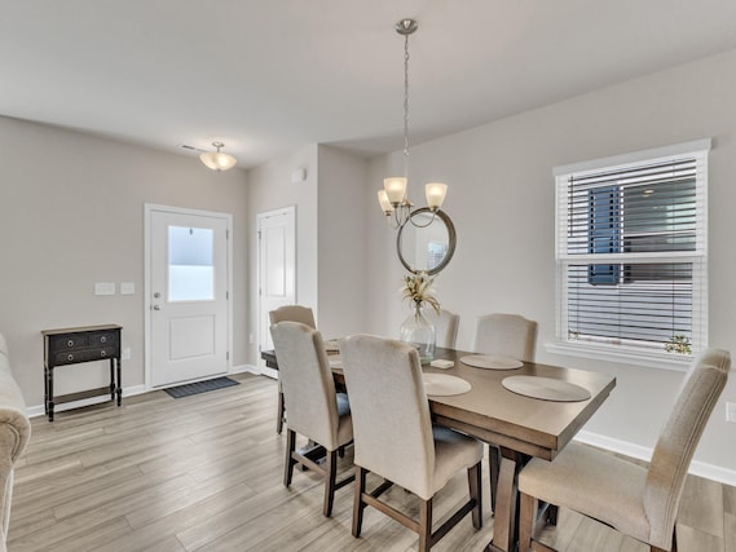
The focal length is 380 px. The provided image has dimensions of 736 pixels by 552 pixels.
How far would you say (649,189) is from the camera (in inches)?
110

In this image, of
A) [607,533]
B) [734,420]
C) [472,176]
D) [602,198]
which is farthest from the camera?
[472,176]

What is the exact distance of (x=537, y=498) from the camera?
5.33 feet

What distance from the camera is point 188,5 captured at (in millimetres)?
1920

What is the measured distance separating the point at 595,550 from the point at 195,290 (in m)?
4.30

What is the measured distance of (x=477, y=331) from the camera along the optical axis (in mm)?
2855

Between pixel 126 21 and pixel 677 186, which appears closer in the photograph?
pixel 126 21

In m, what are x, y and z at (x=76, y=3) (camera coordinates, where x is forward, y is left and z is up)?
(1.86, 1.48, 1.39)

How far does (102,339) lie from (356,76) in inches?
132

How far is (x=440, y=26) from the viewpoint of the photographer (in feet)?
7.05

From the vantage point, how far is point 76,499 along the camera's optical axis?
214 cm

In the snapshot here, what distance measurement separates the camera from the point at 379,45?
232 centimetres

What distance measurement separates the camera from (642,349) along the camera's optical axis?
2.79 meters

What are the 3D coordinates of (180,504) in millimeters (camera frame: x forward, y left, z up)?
(2126, 1079, -1313)

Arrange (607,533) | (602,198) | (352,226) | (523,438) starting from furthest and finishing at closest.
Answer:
(352,226) > (602,198) > (607,533) > (523,438)

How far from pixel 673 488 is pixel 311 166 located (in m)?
3.76

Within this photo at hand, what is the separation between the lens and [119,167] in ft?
12.8

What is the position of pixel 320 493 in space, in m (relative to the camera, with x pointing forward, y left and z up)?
(2.28, 0.29, -1.31)

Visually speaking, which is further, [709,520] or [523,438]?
[709,520]

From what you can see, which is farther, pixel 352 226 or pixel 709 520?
pixel 352 226

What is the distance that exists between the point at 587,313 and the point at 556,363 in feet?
1.55

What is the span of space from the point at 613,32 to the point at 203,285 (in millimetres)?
4429

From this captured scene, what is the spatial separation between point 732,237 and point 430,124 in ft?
7.63
